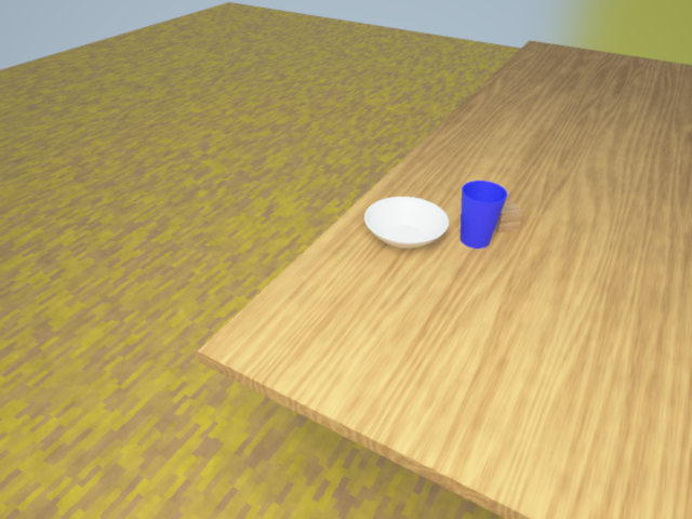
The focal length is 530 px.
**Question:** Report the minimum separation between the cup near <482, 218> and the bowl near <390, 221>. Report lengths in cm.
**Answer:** 2.4

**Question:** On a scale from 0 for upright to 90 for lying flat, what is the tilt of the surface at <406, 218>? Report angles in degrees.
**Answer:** 51

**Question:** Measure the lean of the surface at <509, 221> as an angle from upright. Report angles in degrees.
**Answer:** 0

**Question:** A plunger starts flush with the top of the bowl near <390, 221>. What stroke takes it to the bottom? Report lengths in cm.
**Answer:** 4.2

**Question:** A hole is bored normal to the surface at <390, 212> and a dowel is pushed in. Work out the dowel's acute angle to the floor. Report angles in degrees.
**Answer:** 46

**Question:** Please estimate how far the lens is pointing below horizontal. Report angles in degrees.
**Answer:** 38

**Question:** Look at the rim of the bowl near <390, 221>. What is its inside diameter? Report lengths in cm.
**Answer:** 15.7

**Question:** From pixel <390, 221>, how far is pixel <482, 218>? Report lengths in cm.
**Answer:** 19.2

